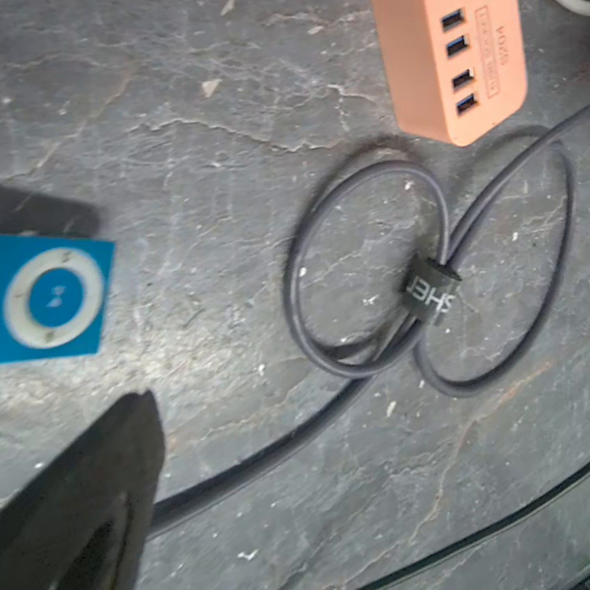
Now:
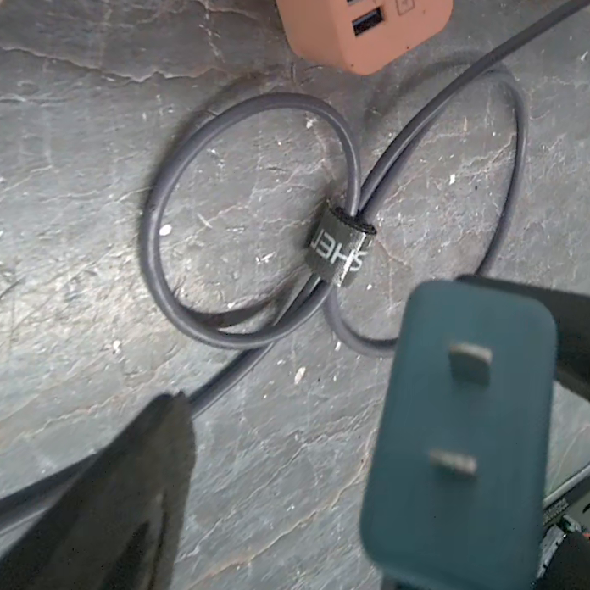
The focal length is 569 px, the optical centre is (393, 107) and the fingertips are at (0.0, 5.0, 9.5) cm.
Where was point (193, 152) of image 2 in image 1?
[328, 208]
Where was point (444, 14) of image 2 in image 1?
[520, 97]
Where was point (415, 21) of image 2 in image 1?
[499, 103]
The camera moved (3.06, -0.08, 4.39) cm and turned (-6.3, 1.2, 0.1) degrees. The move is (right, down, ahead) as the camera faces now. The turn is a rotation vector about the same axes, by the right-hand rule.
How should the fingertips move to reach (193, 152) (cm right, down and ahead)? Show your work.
Match in image 1: (328, 208)
Lens distortion: small
Without the rotation = (328, 208) rotated by (6.3, -1.2, -0.1) degrees = (317, 145)
Shift in x = 317 - 193 = 124 px
Pixels from centre = 317 - 393 = -76 px
Depth = (focal length * move right - pixels from centre * move ahead) / shift = (569 * 3.06 - (-76) * 4.39) / 124 = (1741.14 - (-333.64)) / 124 = 2074.78 / 124 = 16.7 cm
Right of the camera = (x - centre x) * depth / focal length = (193 - 393) * 16.7 / 569 = -5.9 cm
Down from the camera = (y - centre y) * depth / focal length = (152 - 107) * 16.7 / 569 = 1.3 cm
Offset = (right, down, depth) - fingertips = (-5.9, 1.3, 16.7) - (0.0, 5.0, 9.5) = (-5.9, -3.7, 7.2) cm
Between the fingers? no
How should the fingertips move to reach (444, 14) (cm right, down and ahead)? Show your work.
Match in image 1: (520, 97)
Lens distortion: small
Without the rotation = (520, 97) rotated by (6.3, -1.2, -0.1) degrees = (508, 34)
Shift in x = 508 - 444 = 64 px
Pixels from centre = 508 - 393 = 115 px
Depth = (focal length * move right - pixels from centre * move ahead) / shift = (569 * 3.06 - 115 * 4.39) / 64 = (1741.14 - 504.85) / 64 = 1236.29 / 64 = 19.3 cm
Right of the camera ~ 1.7 cm
Down from the camera ~ -3.0 cm
Offset = (right, down, depth) - fingertips = (1.7, -3.0, 19.3) - (0.0, 5.0, 9.5) = (1.7, -8.0, 9.8) cm
Between the fingers? no
